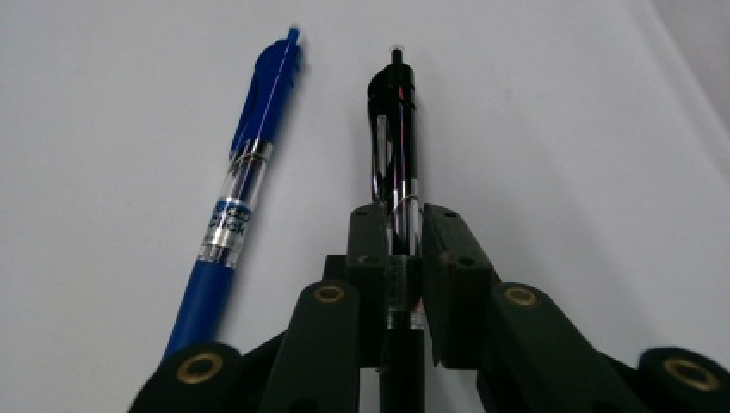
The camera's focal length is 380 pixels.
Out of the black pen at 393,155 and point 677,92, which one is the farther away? point 677,92
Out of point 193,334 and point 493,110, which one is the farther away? point 493,110
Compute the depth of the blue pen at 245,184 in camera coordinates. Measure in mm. 121
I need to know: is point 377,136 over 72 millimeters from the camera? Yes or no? Yes.
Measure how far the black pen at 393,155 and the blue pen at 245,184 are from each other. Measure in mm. 49
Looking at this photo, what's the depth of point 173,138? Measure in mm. 138
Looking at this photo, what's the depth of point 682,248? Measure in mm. 120
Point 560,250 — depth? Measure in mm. 120
